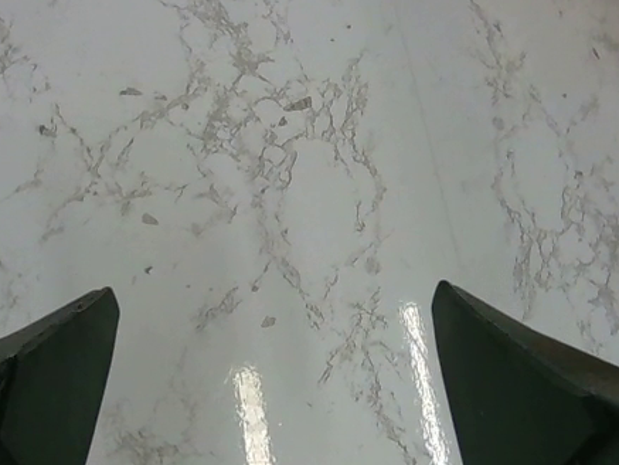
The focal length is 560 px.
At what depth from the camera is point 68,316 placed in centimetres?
11.5

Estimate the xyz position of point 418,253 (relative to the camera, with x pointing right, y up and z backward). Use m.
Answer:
(0.084, -0.016, -0.437)

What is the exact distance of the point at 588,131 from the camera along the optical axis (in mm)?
552

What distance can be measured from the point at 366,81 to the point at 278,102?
0.083 meters

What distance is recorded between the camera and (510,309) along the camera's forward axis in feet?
1.506

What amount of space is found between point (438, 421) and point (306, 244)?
161 mm

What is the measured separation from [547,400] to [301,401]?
0.298 m

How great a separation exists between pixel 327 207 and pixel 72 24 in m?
0.220

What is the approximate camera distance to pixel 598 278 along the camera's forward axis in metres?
0.507

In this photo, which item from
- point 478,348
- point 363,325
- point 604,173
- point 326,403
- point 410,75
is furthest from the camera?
point 604,173

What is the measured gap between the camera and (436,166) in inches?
18.31

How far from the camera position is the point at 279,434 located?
359mm

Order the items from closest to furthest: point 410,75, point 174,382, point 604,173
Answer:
point 174,382, point 410,75, point 604,173

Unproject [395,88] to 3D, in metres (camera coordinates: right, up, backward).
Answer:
(0.072, 0.120, -0.468)

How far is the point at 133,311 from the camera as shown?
34.1 cm

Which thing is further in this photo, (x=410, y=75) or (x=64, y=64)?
(x=410, y=75)

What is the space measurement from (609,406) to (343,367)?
321mm

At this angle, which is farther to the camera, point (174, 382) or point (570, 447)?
point (174, 382)

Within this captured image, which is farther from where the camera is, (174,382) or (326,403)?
(326,403)

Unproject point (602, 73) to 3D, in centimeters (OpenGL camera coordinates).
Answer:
(30.1, 16.4, -58.3)

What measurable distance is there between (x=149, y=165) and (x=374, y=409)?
0.229 m

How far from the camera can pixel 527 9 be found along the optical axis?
562 millimetres

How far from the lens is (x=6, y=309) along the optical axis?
313 millimetres
